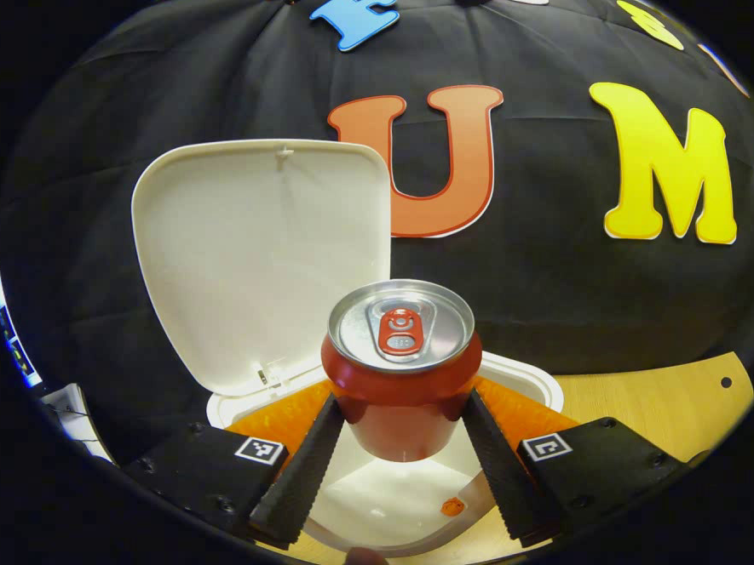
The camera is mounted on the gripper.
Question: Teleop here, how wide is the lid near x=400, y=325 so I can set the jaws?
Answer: 2.1 inches.

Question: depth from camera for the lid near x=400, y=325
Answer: 3.9 inches.

